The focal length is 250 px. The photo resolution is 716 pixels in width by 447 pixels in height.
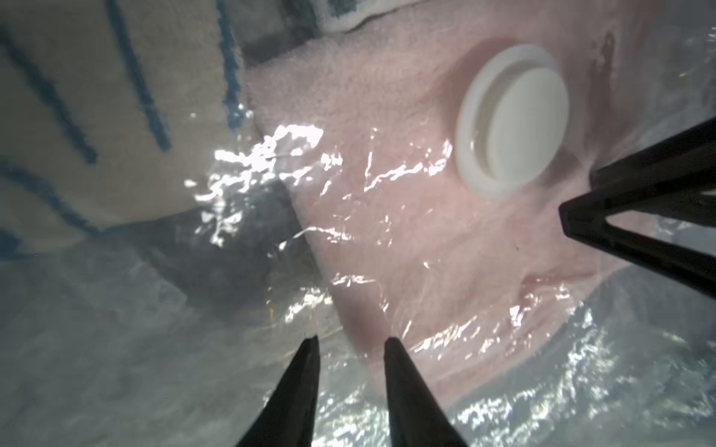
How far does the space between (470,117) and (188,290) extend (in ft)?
0.44

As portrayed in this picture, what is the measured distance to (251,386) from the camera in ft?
0.41

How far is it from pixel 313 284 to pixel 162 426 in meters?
0.09

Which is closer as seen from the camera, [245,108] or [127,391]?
[245,108]

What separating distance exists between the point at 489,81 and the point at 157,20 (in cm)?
11.2

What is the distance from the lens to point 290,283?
0.12m

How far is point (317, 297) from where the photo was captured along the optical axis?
0.12 metres

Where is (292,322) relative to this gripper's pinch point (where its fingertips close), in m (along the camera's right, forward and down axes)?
(-0.030, 0.028, 0.001)

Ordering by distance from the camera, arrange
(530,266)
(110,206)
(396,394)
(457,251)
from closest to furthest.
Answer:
(396,394), (110,206), (457,251), (530,266)

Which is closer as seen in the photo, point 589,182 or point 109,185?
point 109,185

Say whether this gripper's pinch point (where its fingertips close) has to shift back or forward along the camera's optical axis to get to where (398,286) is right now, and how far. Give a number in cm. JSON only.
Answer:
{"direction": "forward", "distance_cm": 2.5}

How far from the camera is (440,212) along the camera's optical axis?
10.9cm

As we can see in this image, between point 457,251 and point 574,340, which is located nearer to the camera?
point 457,251

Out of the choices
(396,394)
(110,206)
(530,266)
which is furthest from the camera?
(530,266)

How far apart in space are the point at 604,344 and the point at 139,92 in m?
0.30

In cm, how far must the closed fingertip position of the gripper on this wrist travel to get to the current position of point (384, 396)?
7.0

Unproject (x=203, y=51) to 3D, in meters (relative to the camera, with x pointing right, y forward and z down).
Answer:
(-0.049, 0.082, -0.049)

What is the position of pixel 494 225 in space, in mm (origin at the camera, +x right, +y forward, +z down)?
(70, 124, 7)

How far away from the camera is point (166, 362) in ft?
0.37

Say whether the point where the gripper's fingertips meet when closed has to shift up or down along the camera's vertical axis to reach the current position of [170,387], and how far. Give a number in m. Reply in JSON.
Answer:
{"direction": "down", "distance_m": 0.026}

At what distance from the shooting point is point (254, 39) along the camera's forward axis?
8.3cm

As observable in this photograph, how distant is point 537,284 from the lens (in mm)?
148

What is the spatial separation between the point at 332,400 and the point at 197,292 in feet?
0.29

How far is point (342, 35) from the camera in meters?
0.08

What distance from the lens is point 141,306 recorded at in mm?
107

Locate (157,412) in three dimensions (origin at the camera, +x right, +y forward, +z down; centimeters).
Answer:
(-9.0, 11.6, 8.7)

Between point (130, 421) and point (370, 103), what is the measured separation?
167 millimetres
